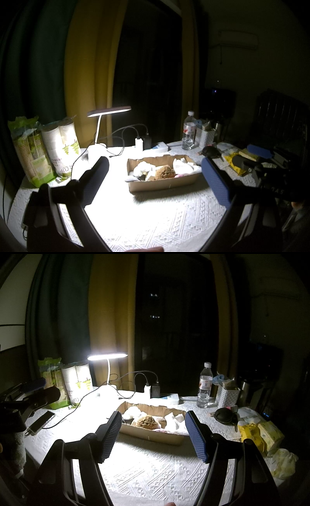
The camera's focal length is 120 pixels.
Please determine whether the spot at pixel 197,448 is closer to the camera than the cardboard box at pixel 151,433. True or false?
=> True.
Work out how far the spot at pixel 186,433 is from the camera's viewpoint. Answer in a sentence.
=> The distance from the camera to the spot at pixel 186,433 comes out to 31.2cm.
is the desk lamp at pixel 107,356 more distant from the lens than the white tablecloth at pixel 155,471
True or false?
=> True.
